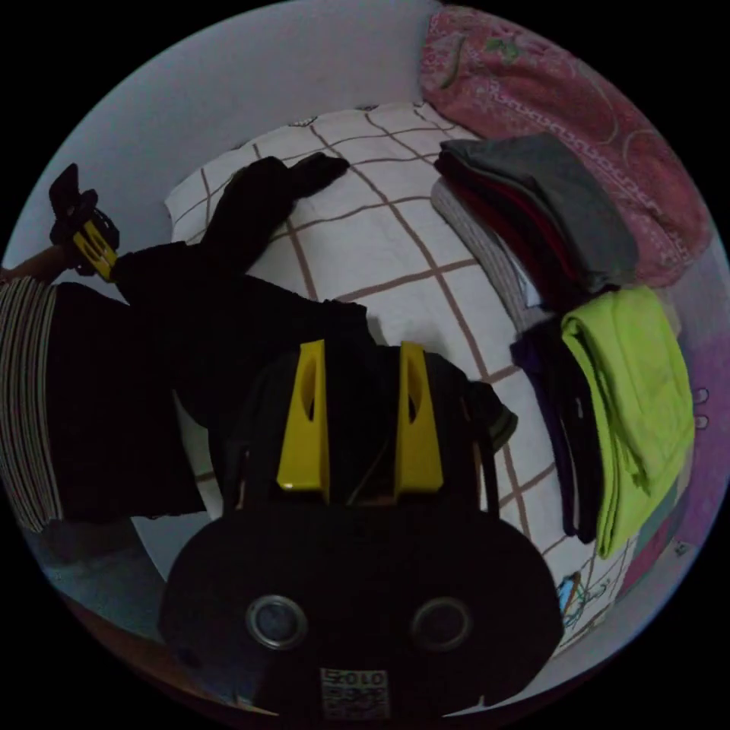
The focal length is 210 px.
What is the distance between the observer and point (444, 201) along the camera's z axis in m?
0.289

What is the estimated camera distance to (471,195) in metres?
0.231
